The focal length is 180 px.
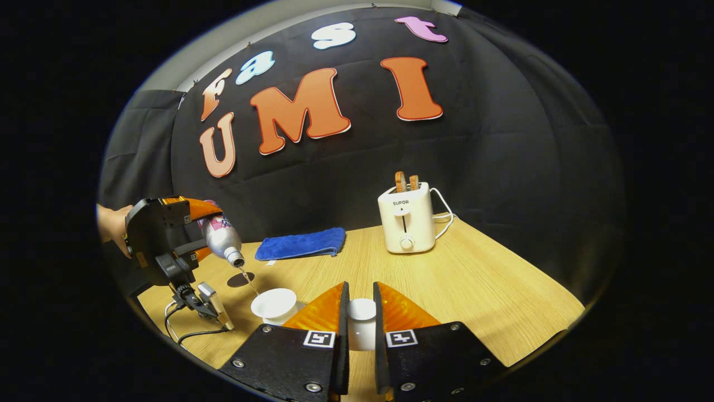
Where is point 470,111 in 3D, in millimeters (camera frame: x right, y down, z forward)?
(389, -373, 441)

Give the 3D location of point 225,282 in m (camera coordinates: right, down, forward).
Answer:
(-0.406, 0.263, 0.382)

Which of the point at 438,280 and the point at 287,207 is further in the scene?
the point at 287,207

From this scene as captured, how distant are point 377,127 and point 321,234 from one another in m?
0.477

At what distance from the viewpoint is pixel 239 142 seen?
611 millimetres

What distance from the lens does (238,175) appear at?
659 millimetres

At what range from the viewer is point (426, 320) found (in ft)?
0.261

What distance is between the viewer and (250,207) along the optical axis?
702mm

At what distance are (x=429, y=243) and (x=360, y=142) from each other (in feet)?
1.373

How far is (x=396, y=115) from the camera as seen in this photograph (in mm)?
513

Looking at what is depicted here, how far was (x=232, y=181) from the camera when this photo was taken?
66.9 centimetres

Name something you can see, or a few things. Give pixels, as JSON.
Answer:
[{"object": "cable", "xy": [192, 334]}, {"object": "white teacup lid", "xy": [361, 314]}]

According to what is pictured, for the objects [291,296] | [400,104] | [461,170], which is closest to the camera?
[291,296]

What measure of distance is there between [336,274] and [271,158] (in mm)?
541

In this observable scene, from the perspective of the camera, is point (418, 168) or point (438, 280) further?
point (418, 168)

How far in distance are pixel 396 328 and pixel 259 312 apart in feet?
0.721

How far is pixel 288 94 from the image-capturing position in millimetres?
521

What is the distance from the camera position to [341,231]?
63.8 cm
